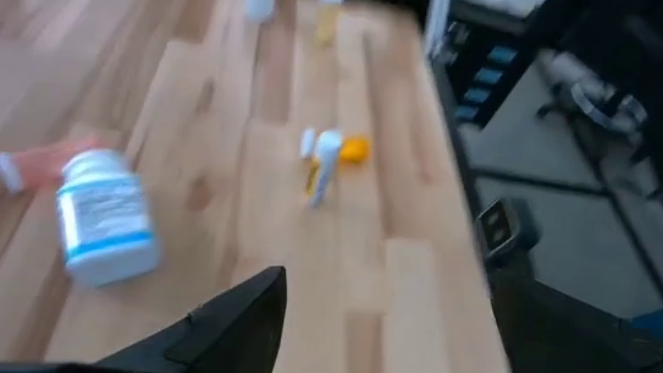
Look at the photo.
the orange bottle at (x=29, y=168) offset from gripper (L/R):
Left by 9.6 inches.
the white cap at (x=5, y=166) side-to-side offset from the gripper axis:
Left by 9.9 inches.
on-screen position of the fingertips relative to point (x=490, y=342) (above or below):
Above.
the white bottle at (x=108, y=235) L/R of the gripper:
Left.
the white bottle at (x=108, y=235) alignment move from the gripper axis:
Left by 6.5 inches, then down by 1.4 inches.
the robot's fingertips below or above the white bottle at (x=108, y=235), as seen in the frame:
Below.
